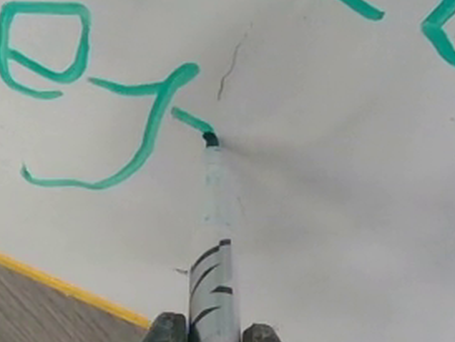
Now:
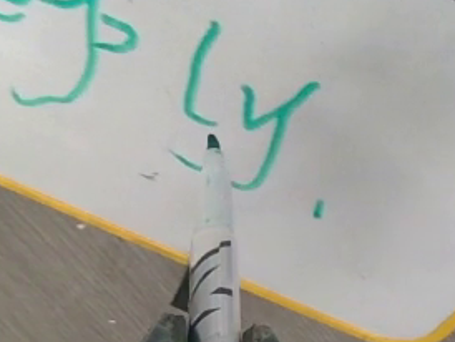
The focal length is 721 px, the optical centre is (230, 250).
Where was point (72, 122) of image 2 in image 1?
[96, 207]
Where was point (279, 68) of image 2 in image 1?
[397, 193]
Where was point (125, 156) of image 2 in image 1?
[157, 247]
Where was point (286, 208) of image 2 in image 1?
[346, 317]
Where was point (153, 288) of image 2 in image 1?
out of view
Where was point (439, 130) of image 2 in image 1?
out of view
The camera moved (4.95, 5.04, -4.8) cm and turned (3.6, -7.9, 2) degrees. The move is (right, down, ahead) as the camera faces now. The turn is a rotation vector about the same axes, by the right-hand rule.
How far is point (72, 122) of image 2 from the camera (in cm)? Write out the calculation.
In image 1: (96, 207)
Lens distortion: small
With the camera's turn undone = (96, 207) rotated by (-3.6, 7.9, -2) degrees = (196, 256)
Disparity in y = 256 - 122 = 134 px
Pixels from centre = 256 - 250 = 6 px
Depth = (focal length * move down - pixels from centre * move ahead) / disparity = (721 * 5.04 - 6 * (-4.8)) / 134 = (3633.84 - (-28.8)) / 134 = 3662.64 / 134 = 27.3 cm
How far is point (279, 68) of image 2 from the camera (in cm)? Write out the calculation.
In image 1: (397, 193)
Lens distortion: small
With the camera's turn undone = (397, 193) rotated by (-3.6, 7.9, -2) degrees = (504, 229)
Disparity in x = 504 - 279 = 225 px
Pixels from centre = 504 - 230 = 274 px
Depth = (focal length * move right - pixels from centre * move ahead) / disparity = (721 * 4.95 - 274 * (-4.8)) / 225 = (3568.95 - (-1315.2)) / 225 = 4884.15 / 225 = 21.7 cm
